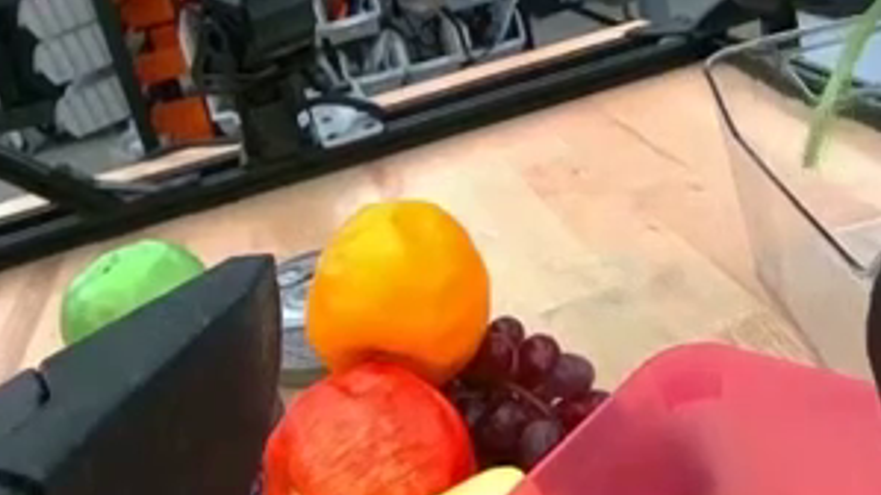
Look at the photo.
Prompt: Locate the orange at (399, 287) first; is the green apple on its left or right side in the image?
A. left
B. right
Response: A

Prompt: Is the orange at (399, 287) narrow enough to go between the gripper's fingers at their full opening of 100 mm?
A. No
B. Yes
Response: B

